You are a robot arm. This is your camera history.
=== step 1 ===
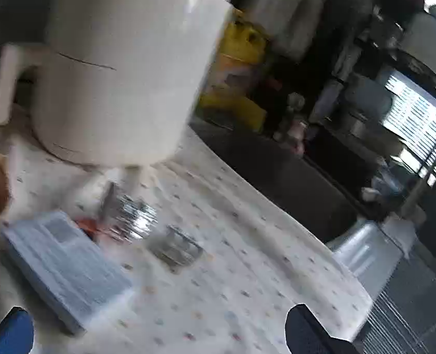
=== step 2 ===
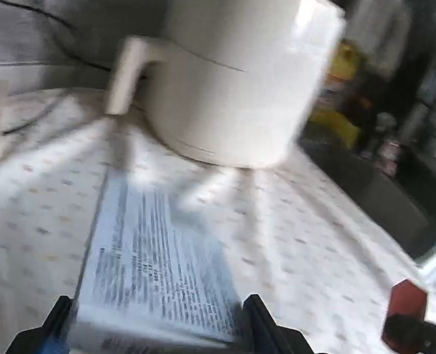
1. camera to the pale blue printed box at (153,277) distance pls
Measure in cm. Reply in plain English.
Seen from the camera, the pale blue printed box at (153,277) lies at a depth of 10.3cm.
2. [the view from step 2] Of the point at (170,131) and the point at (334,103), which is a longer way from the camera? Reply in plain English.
Ranking the point at (170,131) and the point at (334,103) by depth, the farther comes out as the point at (334,103).
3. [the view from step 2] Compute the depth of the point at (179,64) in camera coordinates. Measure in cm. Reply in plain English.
The photo places the point at (179,64) at a depth of 36.2cm.
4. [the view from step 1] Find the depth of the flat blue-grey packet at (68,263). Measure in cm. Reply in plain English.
The distance from the camera to the flat blue-grey packet at (68,263) is 22.1cm.
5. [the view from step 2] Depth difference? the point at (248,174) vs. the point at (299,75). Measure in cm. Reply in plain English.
From the viewpoint, the point at (248,174) is farther than the point at (299,75) by approximately 5.6cm.
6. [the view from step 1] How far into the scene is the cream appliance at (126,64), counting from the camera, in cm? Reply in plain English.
The cream appliance at (126,64) is at a depth of 31.2cm.
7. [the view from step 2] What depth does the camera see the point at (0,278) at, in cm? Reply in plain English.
The camera's distance to the point at (0,278) comes out to 18.6cm.
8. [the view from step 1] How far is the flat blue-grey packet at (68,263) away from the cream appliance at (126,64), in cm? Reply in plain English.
Measured in 3D, the distance from the flat blue-grey packet at (68,263) to the cream appliance at (126,64) is 21.0cm.
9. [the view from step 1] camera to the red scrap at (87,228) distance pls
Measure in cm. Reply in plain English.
The red scrap at (87,228) lies at roughly 27.8cm from the camera.
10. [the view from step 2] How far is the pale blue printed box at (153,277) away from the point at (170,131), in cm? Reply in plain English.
The actual distance between the pale blue printed box at (153,277) and the point at (170,131) is close to 30.8cm.
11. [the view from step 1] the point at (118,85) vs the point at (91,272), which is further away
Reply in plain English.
From the camera's viewpoint, the farther of the point at (118,85) and the point at (91,272) is the point at (118,85).
